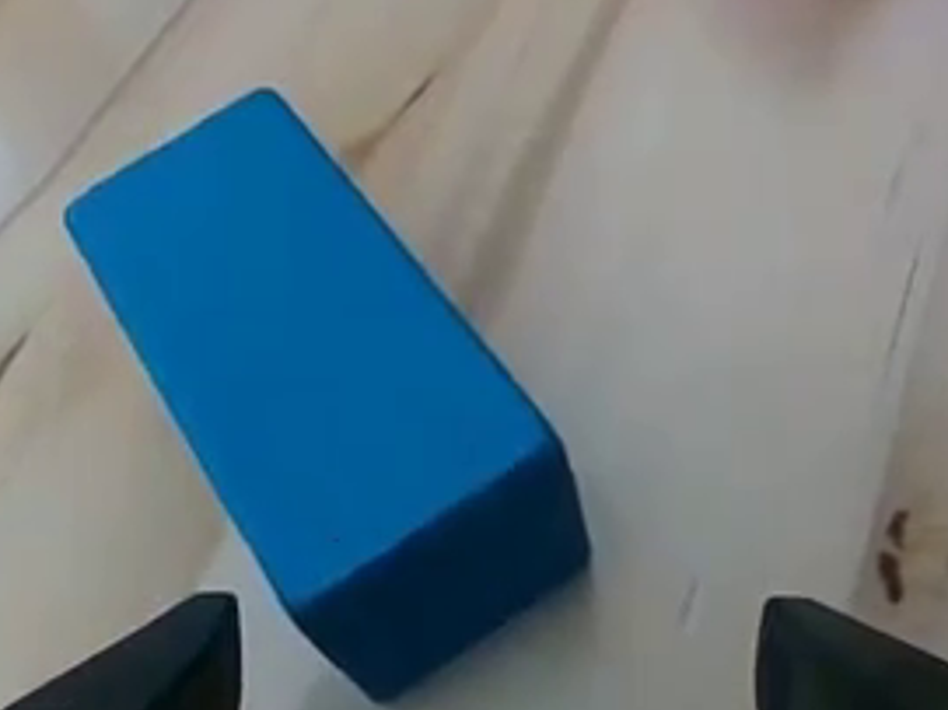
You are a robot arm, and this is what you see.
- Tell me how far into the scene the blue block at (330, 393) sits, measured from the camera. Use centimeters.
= 10.9
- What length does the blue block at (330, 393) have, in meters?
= 0.066
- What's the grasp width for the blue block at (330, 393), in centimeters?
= 2.9
